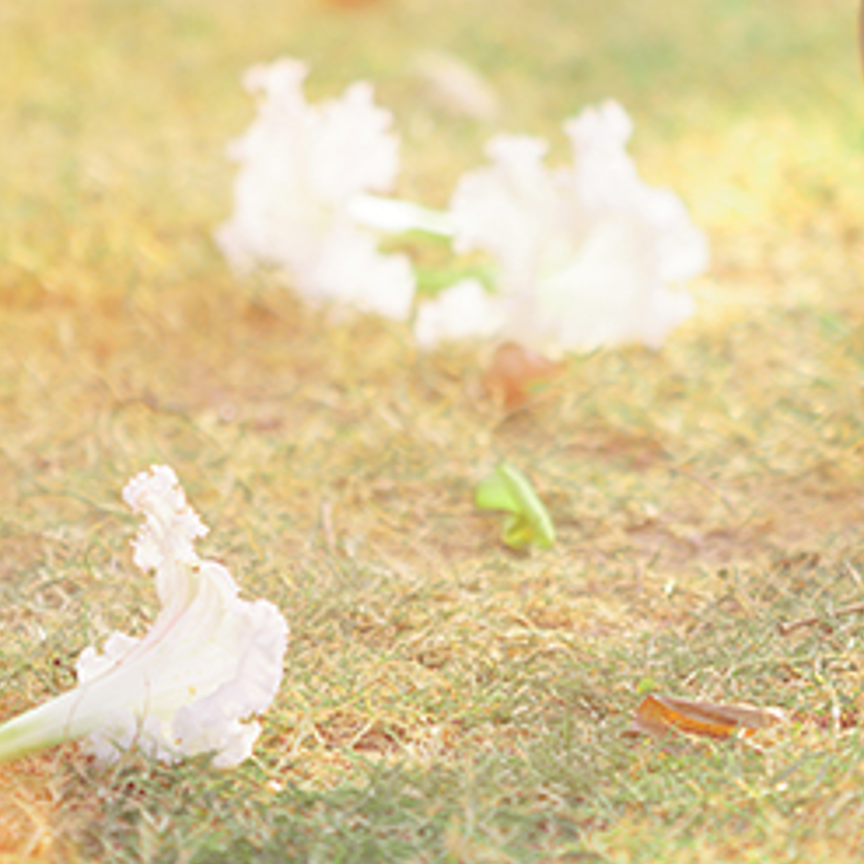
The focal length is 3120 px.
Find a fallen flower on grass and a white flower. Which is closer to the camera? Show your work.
Fallen flower on grass: pixel (568, 246), depth ≈ 122.0 cm
White flower: pixel (180, 648), depth ≈ 89.6 cm
Depths: 89.6 < 122.0
Closer to the camera: white flower
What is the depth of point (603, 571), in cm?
105.9
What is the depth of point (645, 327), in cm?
121.4
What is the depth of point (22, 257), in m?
1.310
